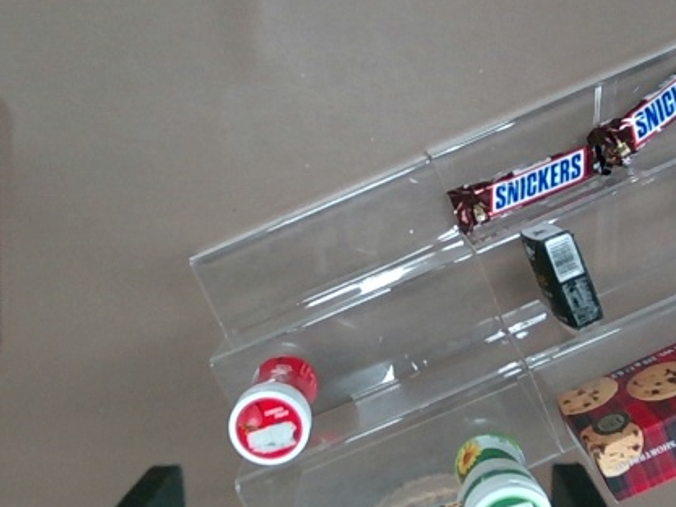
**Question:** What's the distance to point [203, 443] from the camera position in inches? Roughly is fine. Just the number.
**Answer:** 24

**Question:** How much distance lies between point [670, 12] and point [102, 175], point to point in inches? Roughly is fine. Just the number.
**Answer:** 21

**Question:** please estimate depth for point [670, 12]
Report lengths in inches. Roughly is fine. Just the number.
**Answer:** 21

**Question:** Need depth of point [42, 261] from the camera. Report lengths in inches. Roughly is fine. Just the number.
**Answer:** 24

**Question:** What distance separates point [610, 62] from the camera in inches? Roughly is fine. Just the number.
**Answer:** 22

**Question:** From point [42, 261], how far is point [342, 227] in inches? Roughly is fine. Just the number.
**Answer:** 10

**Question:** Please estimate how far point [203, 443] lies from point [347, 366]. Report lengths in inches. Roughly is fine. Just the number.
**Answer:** 6

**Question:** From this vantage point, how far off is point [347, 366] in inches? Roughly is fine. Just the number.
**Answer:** 24

